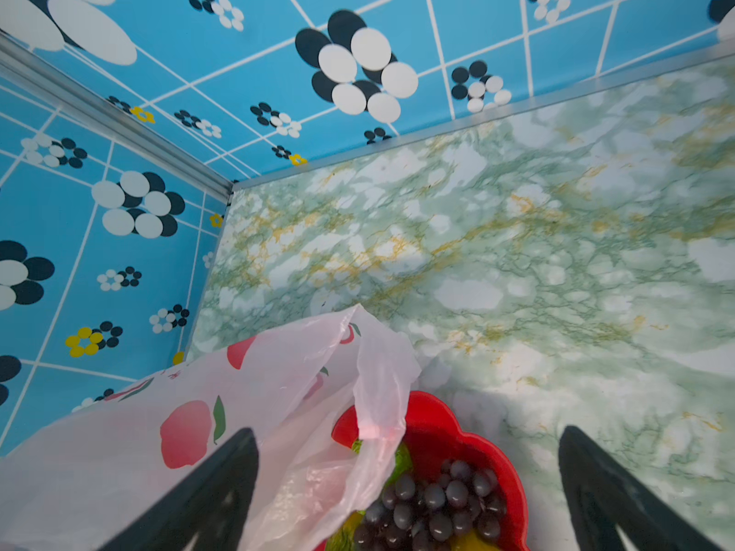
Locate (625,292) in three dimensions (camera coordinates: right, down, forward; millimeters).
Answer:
(265, 17, 288)

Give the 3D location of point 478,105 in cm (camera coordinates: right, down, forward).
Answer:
(17.7, -25.1, 46.5)

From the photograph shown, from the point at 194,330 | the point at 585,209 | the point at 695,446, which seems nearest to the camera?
the point at 695,446

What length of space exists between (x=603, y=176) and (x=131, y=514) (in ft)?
1.606

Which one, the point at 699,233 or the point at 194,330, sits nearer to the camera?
the point at 699,233

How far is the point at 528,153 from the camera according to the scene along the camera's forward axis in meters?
0.389

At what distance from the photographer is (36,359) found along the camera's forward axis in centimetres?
53.6

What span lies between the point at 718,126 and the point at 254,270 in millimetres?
679

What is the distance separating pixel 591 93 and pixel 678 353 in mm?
314

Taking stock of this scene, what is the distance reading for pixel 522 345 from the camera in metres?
0.325

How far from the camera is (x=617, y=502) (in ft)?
0.199

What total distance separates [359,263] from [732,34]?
0.533 metres

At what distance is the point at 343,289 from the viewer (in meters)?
0.476

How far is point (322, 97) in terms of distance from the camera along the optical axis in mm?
505

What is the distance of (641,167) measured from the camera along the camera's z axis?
313mm

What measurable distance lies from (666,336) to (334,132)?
544mm

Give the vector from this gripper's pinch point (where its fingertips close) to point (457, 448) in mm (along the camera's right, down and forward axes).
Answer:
(81, 113, 208)

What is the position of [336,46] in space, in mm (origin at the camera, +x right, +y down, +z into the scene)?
(-41, -294, 425)

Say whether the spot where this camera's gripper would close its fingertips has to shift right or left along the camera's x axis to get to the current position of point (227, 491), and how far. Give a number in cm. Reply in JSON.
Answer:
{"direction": "left", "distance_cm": 4.8}

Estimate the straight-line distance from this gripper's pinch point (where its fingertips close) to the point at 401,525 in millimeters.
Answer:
220

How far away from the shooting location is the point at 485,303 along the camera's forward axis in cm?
36.0

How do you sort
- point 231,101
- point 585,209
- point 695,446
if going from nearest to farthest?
point 695,446 → point 585,209 → point 231,101

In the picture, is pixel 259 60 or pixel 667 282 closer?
pixel 667 282

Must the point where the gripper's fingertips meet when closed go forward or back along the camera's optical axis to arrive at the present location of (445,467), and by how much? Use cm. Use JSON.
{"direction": "forward", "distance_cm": 19.6}

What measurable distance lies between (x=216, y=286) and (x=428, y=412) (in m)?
0.502

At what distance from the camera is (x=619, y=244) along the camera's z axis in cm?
30.3

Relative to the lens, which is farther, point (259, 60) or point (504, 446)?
point (259, 60)
